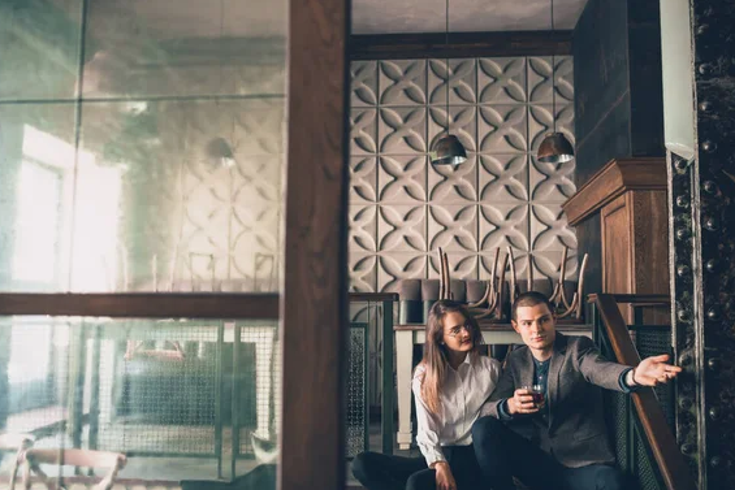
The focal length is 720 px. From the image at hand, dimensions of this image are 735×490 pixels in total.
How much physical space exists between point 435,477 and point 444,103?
5065 millimetres

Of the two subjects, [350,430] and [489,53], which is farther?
[489,53]

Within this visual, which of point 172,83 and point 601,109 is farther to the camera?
point 601,109

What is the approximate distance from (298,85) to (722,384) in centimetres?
181

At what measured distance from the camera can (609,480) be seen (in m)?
2.65

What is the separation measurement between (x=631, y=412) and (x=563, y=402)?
12.4 inches

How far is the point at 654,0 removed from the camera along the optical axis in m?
5.29

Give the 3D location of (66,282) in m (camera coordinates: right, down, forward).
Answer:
(-0.57, 0.07, 1.37)

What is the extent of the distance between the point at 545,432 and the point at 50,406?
2.14 metres

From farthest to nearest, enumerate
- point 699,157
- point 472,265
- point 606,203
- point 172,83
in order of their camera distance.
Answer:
1. point 472,265
2. point 606,203
3. point 699,157
4. point 172,83

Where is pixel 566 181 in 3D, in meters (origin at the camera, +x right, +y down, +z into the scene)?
(1.97, -0.63, 7.16)

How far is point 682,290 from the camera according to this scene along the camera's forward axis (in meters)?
2.49

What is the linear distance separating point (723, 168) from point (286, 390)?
179 cm

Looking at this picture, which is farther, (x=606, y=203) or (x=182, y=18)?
(x=606, y=203)

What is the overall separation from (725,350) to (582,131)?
481 cm

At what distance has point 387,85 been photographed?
7448mm

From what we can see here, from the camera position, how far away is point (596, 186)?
5813 mm

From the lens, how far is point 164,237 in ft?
4.49

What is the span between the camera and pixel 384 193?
7.35 metres

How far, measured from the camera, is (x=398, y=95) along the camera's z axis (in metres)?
7.44

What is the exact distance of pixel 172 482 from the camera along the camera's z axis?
137 centimetres

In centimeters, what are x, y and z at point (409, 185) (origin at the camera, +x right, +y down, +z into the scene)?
(42, -61, 733)

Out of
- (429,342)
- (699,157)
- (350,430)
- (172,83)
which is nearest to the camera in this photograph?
(172,83)
